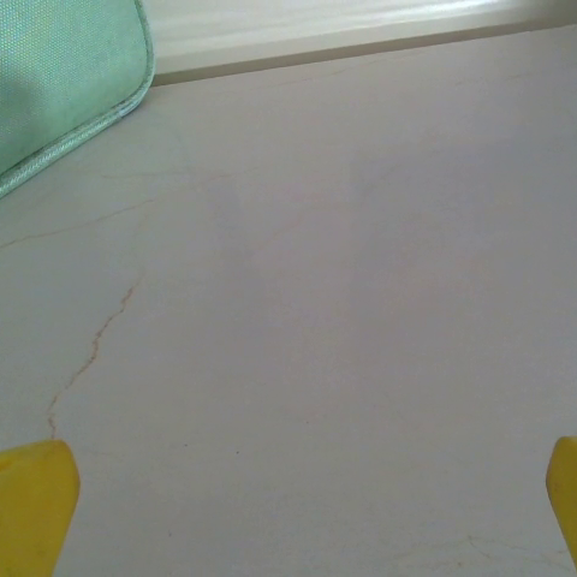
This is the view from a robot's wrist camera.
The side offset from the fingertips to the mint-green case at <15, 108> works out to 17 cm left.
Measured along the approach axis, the fingertips are short of the mint-green case at <15, 108> by 22 cm.
